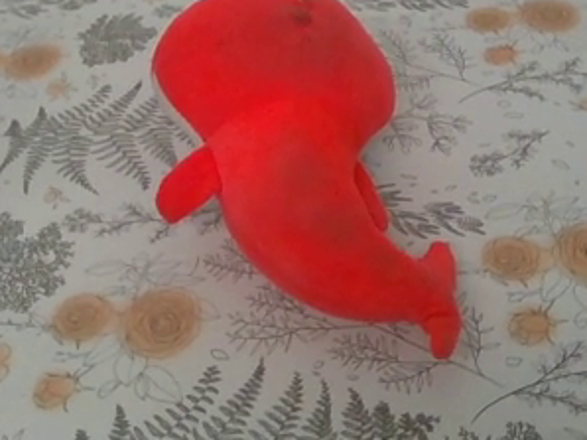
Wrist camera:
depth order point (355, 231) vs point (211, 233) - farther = Point (211, 233).
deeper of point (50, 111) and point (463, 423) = Point (50, 111).
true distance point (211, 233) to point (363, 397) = 0.124 m.
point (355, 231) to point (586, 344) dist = 0.116 m.
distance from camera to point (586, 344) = 0.358 m.
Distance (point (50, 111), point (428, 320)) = 0.290 m.
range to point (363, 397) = 0.352 m.
